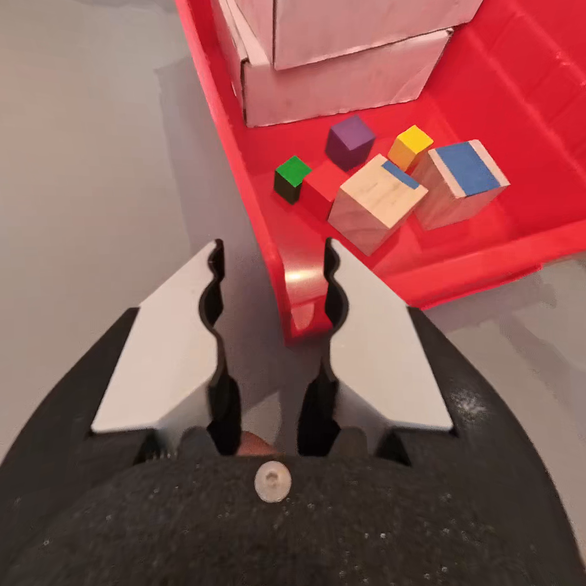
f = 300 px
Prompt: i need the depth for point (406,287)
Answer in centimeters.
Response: 14.8 cm

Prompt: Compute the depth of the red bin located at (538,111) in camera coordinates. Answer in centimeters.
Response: 19.2 cm

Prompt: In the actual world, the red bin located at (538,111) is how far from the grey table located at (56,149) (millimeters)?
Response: 335 mm

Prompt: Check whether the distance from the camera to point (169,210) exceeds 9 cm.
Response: Yep

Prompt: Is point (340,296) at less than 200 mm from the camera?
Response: Yep

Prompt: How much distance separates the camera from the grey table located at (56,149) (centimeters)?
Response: 20.9 cm

